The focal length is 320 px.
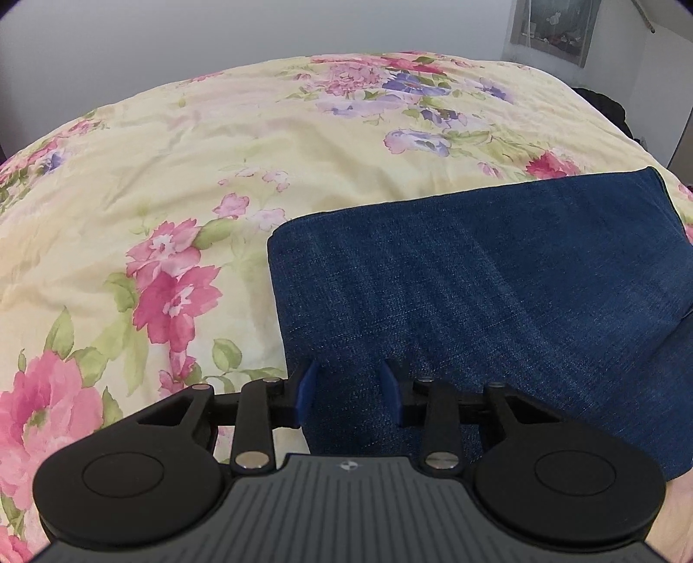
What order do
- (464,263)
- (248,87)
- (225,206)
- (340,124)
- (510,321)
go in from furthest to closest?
(248,87) > (340,124) > (225,206) > (464,263) > (510,321)

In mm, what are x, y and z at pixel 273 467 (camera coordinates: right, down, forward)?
(-16, 37, 59)

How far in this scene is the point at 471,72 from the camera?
0.556m

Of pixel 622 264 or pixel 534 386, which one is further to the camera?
pixel 622 264

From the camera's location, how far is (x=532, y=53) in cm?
152.2

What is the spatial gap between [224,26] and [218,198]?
1.632m

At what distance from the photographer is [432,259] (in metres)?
0.218

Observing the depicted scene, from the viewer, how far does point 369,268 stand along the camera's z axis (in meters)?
0.211

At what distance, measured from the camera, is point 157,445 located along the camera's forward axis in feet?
0.192

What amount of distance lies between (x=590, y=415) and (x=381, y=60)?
721 millimetres

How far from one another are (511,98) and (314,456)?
0.670m

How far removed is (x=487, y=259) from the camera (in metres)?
0.220

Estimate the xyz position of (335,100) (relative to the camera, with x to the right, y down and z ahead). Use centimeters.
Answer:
(-1.9, -27.3, 41.0)

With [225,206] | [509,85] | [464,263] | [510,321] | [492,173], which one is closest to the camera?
[510,321]

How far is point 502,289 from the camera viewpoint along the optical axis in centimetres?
20.5

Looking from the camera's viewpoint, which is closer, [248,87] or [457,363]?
[457,363]

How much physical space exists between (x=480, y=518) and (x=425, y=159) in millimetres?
321

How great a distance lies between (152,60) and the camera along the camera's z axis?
1164 mm

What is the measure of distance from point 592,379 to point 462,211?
162 mm

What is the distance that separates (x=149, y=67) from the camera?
3.903ft

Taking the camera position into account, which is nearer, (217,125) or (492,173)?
(492,173)

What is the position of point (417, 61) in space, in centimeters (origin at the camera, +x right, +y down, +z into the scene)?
(16.1, -52.9, 60.0)

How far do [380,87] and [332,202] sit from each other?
0.316 meters
